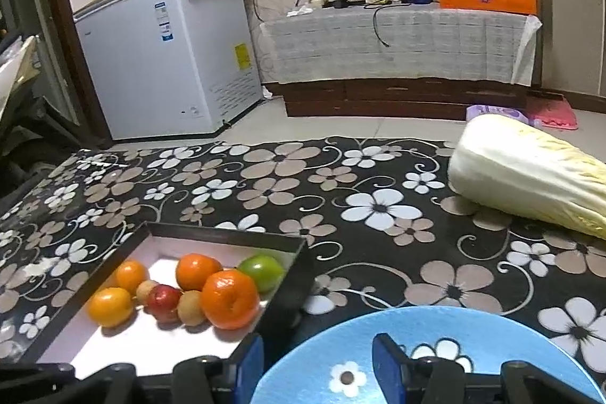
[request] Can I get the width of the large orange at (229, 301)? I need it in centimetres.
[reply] 4.2 centimetres
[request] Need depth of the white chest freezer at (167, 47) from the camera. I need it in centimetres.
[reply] 161.9 centimetres
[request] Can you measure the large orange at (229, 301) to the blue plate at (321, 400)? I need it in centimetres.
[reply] 9.4 centimetres
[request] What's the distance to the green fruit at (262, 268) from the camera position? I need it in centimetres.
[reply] 29.9 centimetres
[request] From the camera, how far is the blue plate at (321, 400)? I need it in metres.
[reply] 0.220 metres
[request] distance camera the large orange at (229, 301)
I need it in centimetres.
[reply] 26.6 centimetres
